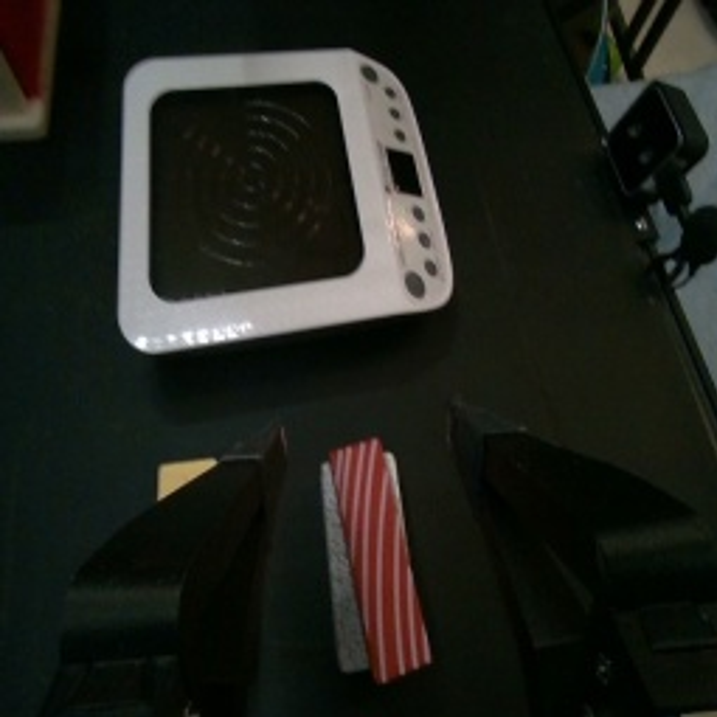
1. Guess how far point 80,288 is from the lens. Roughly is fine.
25cm
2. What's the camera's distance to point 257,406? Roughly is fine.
24cm
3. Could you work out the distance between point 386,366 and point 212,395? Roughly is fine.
10cm
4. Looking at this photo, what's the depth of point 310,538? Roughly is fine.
22cm
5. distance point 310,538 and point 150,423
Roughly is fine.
9cm
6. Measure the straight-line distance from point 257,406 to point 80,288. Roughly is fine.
11cm
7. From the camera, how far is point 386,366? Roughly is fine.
25cm
